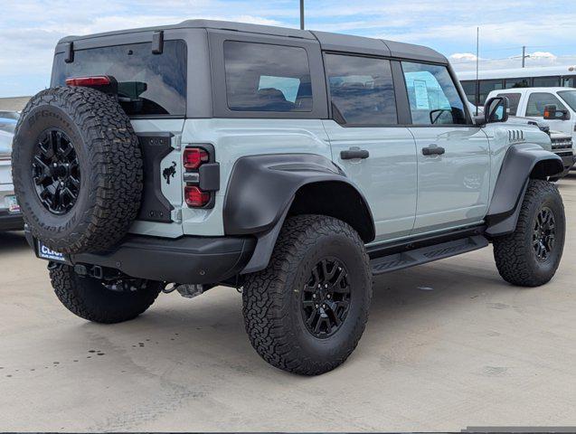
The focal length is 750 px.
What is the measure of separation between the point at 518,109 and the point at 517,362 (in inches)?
482

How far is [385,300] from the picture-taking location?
19.2 feet

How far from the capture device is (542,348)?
457 cm

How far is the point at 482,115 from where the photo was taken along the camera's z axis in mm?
5934

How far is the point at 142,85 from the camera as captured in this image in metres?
4.16

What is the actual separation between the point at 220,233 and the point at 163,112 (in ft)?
2.42

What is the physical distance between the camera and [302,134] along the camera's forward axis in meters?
4.31

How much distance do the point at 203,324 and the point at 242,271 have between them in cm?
145

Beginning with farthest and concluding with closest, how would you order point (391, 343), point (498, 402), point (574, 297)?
point (574, 297) > point (391, 343) > point (498, 402)

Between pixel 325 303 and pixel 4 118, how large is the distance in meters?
7.49

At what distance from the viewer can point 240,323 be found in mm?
5273

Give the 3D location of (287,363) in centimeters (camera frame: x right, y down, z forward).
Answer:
(0, 78, 399)

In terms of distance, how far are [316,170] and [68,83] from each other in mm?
1500

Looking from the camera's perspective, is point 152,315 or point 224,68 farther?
point 152,315

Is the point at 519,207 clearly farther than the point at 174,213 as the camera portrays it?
Yes

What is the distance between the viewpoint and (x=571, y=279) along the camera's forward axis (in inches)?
256

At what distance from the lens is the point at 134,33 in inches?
168

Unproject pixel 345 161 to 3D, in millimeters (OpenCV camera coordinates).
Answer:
(352, -338, 4551)

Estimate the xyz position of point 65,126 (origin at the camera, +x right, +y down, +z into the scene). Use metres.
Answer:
(-1.15, -0.47, 3.85)

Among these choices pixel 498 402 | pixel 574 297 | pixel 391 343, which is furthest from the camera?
pixel 574 297

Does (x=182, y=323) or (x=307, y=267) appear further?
(x=182, y=323)

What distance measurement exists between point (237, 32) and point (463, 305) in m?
2.82

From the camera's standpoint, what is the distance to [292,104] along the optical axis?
4406 mm
